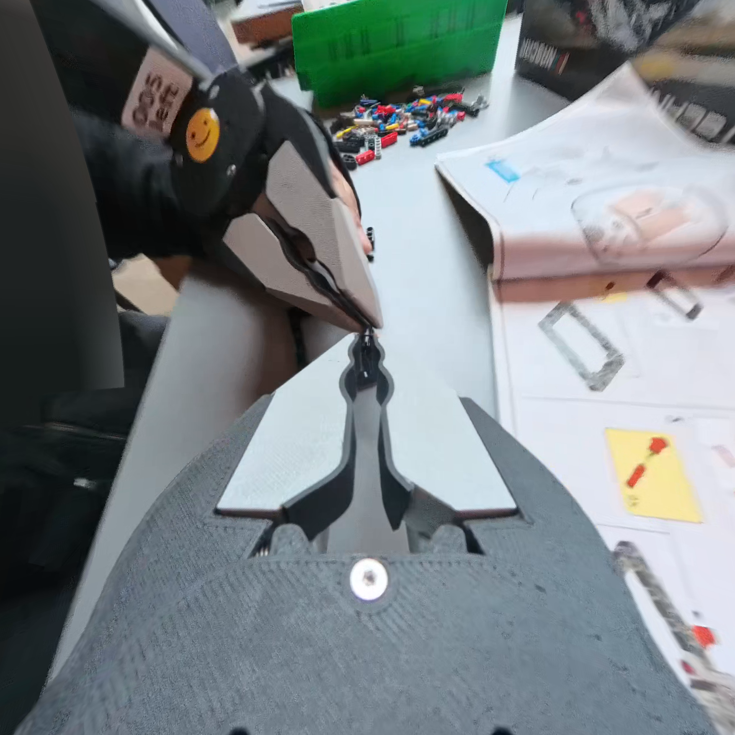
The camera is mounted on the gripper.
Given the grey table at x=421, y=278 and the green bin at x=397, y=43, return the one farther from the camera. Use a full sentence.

Comparing the grey table at x=421, y=278 with the green bin at x=397, y=43, the object at greater depth is the green bin.

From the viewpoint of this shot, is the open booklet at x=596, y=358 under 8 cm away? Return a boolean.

False

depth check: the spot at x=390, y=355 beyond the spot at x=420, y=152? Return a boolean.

False

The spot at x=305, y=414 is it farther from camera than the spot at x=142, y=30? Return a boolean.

False

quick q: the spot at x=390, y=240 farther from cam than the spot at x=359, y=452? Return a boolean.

True

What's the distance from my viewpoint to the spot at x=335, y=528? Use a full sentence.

The range from the camera to the spot at x=335, y=528 is 16.7 cm.

